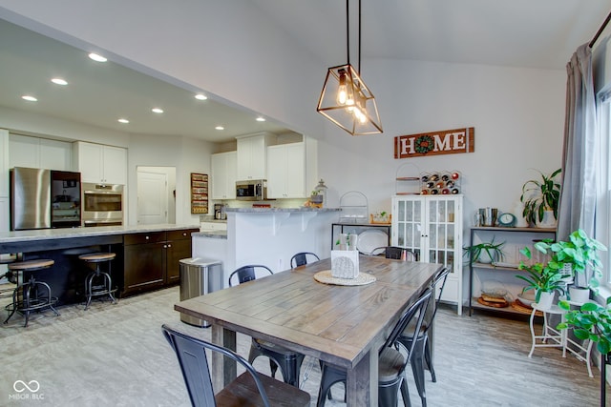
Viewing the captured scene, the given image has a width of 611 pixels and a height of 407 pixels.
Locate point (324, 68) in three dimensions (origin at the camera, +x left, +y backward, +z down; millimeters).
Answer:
(-299, -4723, -2177)

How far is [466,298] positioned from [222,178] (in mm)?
5207

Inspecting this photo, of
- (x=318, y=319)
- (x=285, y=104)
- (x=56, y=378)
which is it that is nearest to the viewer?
(x=318, y=319)

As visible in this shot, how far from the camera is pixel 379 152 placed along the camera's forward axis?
14.6ft

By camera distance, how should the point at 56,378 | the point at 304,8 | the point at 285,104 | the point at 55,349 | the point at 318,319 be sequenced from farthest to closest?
the point at 285,104 > the point at 304,8 > the point at 55,349 > the point at 56,378 > the point at 318,319

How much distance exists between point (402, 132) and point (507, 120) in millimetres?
1252

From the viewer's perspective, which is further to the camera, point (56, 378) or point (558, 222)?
point (558, 222)

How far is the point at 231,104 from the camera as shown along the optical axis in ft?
9.77

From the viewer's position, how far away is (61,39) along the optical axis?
5.88 ft

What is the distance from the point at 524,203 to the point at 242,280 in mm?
3367

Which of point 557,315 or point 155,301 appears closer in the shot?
point 557,315

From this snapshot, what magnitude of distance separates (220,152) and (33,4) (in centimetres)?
533

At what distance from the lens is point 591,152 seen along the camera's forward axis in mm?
2373

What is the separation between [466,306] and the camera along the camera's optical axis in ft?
12.3

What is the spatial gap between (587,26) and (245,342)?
3.93 meters

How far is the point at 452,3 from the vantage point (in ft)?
8.42

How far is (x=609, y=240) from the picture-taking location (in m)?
2.33

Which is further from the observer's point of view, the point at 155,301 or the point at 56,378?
the point at 155,301

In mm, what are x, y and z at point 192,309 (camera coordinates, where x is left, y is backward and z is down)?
(567, -1474, 531)

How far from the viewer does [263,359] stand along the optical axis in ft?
8.29

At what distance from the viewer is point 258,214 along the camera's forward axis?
3359 millimetres

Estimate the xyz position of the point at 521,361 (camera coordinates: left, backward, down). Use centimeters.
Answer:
(-182, -248, 133)

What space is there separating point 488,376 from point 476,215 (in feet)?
6.65
